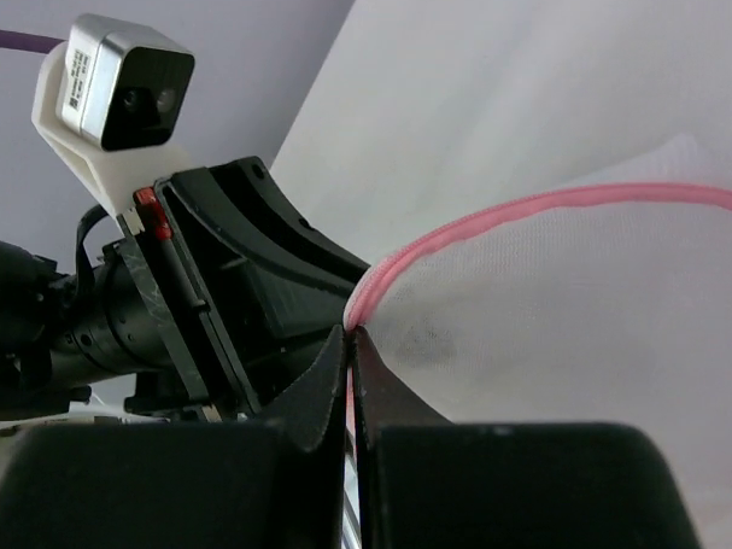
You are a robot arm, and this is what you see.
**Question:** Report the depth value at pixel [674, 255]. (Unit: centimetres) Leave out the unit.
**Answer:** 23.2

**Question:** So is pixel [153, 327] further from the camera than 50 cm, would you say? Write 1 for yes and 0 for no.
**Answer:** 0

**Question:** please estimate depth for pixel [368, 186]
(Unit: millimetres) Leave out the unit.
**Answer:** 440

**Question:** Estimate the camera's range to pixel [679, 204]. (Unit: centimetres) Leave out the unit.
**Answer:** 23.4

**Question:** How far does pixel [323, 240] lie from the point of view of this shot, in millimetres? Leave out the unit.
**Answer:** 208

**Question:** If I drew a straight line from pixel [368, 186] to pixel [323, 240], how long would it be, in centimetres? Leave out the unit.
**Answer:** 24.3

